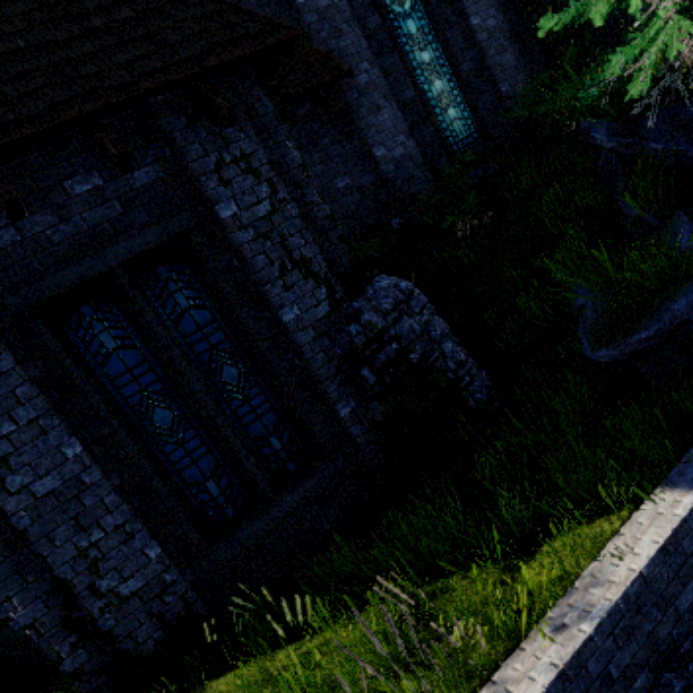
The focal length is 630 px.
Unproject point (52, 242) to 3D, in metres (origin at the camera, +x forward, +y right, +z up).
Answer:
(7.61, -3.23, 1.12)

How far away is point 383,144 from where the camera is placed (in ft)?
42.5

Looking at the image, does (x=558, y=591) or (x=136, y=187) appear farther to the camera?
(x=136, y=187)

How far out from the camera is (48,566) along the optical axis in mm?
7101

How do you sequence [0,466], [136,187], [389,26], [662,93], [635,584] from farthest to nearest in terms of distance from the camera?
1. [389,26]
2. [662,93]
3. [136,187]
4. [0,466]
5. [635,584]

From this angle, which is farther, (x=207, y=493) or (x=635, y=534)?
(x=207, y=493)

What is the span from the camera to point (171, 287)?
8243 mm

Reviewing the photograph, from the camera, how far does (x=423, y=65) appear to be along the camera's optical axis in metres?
13.8

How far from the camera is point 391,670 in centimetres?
548

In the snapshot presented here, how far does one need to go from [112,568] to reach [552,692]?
16.7 feet

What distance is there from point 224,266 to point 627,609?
20.2 ft

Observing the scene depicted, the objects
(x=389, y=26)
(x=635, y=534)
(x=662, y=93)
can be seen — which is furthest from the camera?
(x=389, y=26)

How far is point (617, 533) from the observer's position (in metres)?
5.84

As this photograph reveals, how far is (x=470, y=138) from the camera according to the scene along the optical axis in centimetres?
1422

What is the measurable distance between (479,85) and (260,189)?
26.8 ft

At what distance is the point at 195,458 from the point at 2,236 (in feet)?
10.6

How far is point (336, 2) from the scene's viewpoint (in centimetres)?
1274

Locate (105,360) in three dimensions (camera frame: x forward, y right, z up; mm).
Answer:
(7830, -2794, -203)

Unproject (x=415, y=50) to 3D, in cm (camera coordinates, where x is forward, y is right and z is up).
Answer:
(1374, 154, 617)

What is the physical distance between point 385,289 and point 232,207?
232 cm

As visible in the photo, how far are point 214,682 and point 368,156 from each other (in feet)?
32.3

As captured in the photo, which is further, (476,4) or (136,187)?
(476,4)

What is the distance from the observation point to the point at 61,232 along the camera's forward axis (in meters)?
7.67
